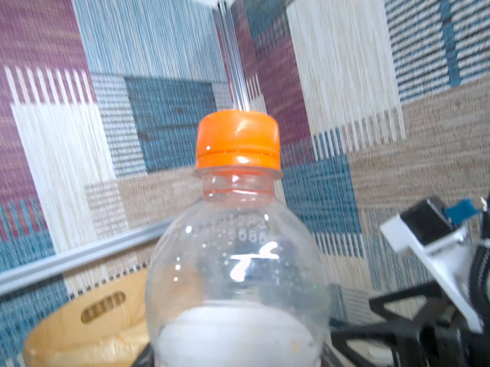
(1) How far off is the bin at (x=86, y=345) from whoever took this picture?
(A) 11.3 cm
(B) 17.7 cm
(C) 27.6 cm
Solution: C
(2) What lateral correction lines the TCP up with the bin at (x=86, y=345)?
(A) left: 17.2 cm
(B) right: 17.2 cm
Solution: A
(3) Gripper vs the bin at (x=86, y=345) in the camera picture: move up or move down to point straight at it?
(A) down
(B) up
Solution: A
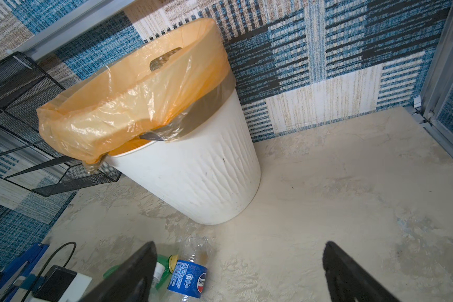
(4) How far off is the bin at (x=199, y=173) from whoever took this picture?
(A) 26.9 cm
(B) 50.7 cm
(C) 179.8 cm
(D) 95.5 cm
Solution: A
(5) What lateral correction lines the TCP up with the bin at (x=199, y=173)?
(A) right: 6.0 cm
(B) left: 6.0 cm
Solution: B
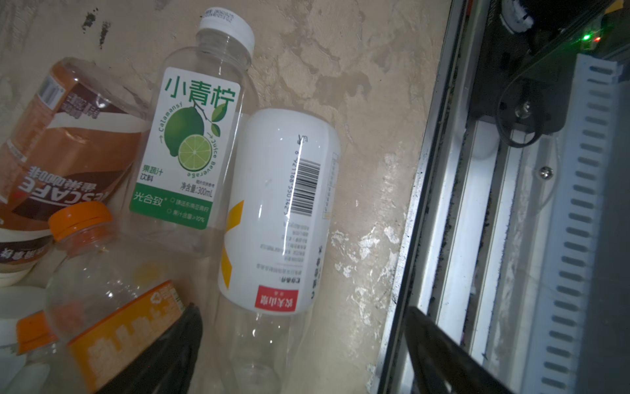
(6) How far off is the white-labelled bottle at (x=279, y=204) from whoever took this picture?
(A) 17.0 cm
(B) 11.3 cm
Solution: B
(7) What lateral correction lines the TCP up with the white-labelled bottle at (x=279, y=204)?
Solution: left: 1.1 cm
